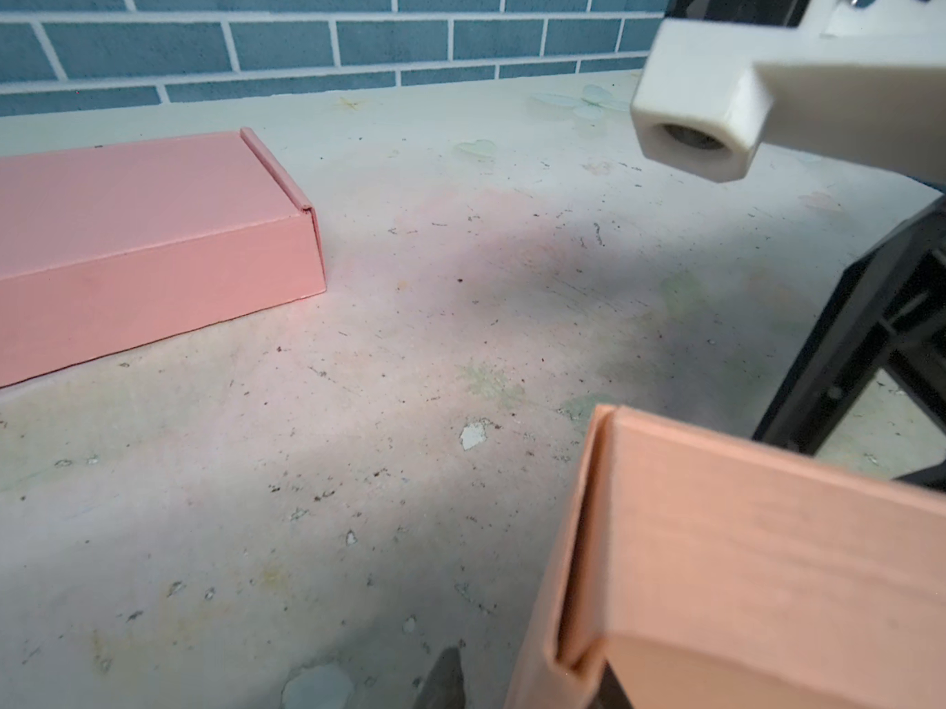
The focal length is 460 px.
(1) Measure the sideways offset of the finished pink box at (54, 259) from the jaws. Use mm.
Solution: left 175mm
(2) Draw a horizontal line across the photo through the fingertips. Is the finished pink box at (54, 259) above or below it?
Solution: above
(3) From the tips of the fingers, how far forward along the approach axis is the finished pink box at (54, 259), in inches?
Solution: 4.8in
